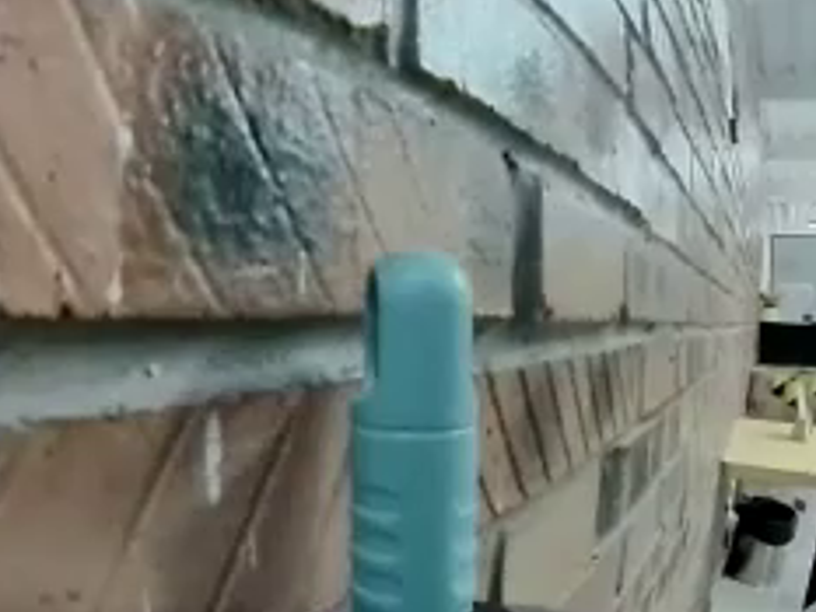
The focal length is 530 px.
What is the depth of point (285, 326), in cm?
9.3
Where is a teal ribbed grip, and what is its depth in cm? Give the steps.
Pixel: (415, 459)
Endpoints: (355, 517), (474, 517)
Size in pixels = 474 - 355 = 119 px
Physical size ≈ 2.1 cm
Depth = focal length × physical size / size in pixels = 530 × 2.1 / 119 = 9.4 cm
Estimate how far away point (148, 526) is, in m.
0.073
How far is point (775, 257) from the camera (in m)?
3.238
